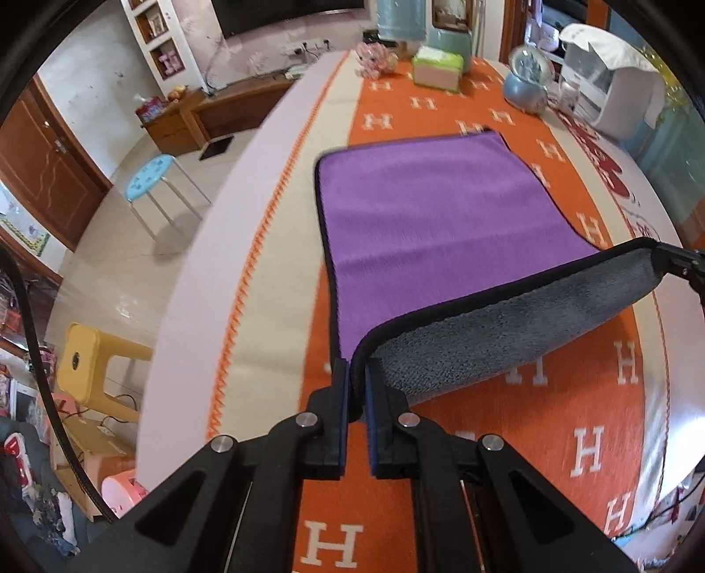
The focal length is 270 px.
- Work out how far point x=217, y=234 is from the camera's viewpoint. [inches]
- 11 inches
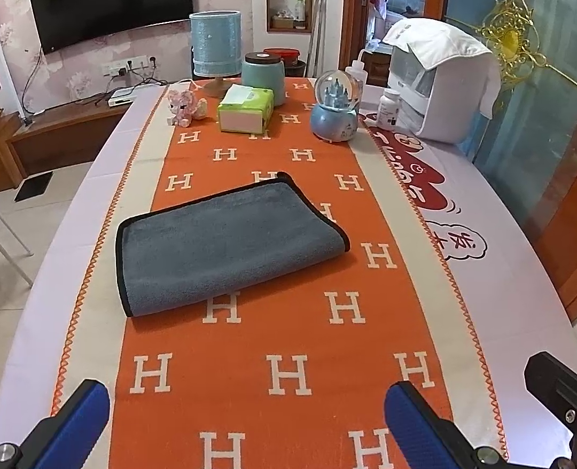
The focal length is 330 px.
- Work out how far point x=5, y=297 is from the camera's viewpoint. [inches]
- 45 inches
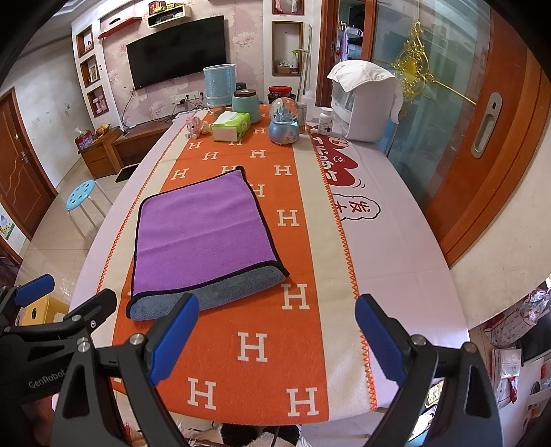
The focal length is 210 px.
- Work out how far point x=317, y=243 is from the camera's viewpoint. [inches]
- 16 inches
